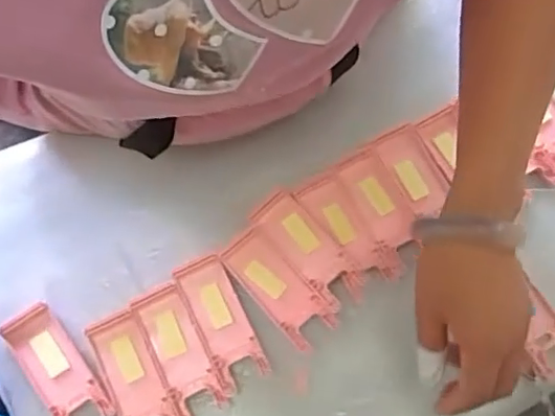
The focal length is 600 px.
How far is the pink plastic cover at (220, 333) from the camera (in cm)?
45.8
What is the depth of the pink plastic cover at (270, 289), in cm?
46.9
